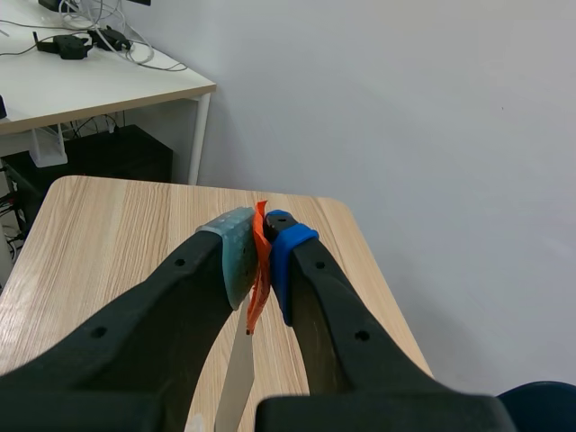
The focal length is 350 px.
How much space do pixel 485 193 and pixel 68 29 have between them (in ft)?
4.983

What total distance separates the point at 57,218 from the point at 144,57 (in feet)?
3.084

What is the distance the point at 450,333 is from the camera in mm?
1058

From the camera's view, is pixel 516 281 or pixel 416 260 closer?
pixel 516 281

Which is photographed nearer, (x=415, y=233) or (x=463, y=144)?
(x=463, y=144)

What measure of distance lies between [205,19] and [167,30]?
22.6cm

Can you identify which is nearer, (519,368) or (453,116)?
(453,116)

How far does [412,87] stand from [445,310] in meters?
0.645

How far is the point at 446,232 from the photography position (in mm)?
956

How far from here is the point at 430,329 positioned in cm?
109.3

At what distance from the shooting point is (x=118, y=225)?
24.28 inches

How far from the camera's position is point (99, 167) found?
1180mm

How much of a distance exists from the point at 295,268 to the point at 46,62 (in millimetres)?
1316

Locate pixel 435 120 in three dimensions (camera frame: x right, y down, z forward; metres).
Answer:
(0.352, -0.234, 0.873)

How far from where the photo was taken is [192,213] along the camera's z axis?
68.9cm

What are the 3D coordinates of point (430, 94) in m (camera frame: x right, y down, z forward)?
(0.336, -0.295, 0.859)

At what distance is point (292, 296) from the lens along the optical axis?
0.102m

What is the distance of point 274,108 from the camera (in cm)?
115.2

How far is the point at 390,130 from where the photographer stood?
950 millimetres

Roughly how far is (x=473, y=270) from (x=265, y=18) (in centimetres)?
94.7

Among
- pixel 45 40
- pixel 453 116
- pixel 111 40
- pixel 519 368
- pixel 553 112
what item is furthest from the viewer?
pixel 111 40

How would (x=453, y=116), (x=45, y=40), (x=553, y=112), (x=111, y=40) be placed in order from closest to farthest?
(x=553, y=112), (x=453, y=116), (x=45, y=40), (x=111, y=40)

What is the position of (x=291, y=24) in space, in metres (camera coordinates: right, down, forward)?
(-0.008, -0.549, 1.012)
